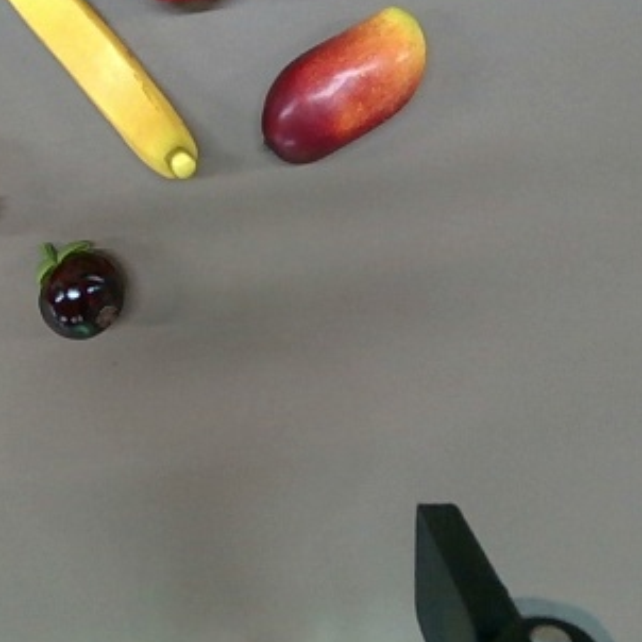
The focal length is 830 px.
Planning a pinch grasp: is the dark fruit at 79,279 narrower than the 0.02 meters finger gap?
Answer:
no
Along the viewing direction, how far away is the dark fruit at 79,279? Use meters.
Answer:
0.549
